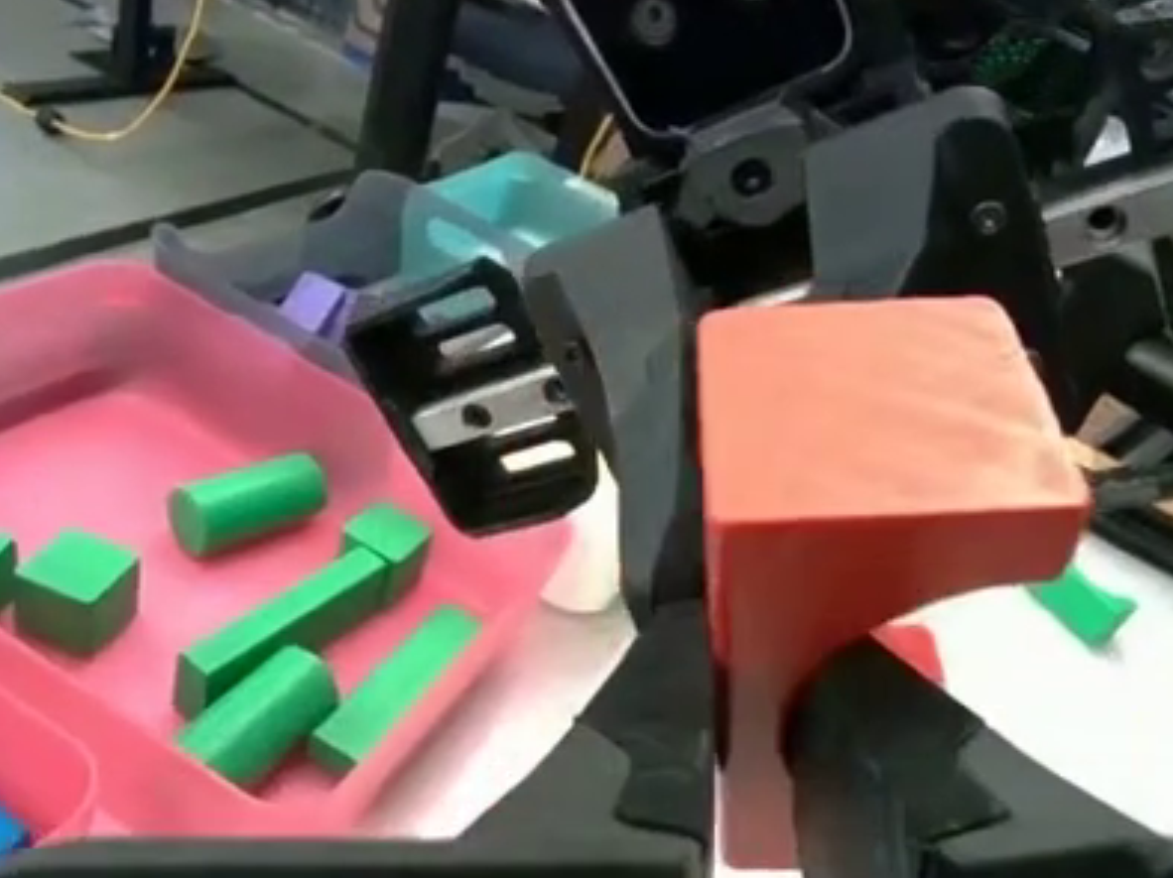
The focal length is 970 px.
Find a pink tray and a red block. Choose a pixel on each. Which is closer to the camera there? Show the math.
Pink tray: at (31, 403), depth ≈ 42.6 cm
Red block: at (891, 480), depth ≈ 7.6 cm
Depths: 7.6 < 42.6
Answer: red block
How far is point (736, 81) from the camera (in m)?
0.178
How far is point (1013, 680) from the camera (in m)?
0.545
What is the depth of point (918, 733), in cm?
7.4
